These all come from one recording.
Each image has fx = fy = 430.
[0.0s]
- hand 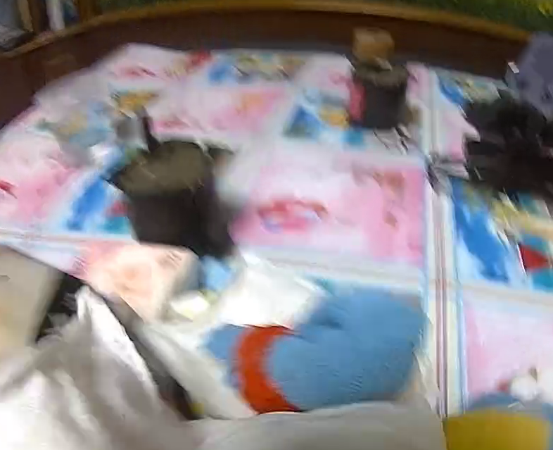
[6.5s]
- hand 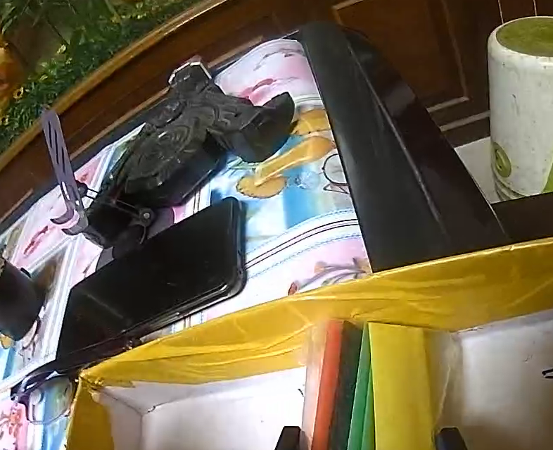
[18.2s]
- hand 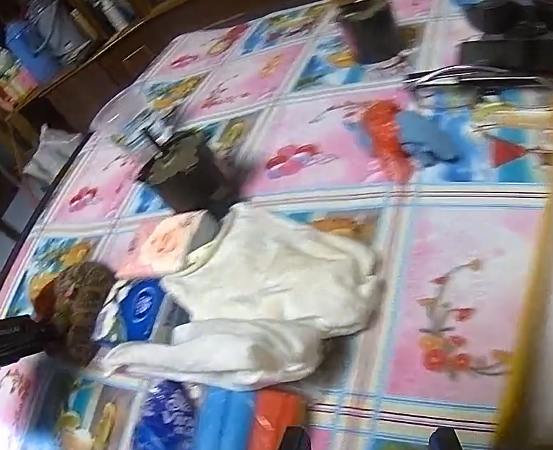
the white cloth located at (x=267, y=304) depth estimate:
23.3 cm
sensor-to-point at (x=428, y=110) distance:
33.1 cm
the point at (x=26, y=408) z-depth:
34.2 cm
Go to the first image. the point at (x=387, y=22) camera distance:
114.2 cm
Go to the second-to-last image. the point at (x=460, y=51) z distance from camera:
112.3 cm
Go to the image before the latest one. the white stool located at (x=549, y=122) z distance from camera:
77.2 cm
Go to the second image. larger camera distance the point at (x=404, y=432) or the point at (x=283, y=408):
the point at (x=283, y=408)
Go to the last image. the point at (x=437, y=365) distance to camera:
19.8 cm
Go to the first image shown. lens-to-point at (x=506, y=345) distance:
19.6 cm
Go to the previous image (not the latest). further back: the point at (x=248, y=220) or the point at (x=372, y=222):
the point at (x=248, y=220)
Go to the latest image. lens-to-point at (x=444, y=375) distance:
19.2 cm
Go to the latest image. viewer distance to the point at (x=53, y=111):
189.6 cm
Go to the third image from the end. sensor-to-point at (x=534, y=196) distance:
30.7 cm
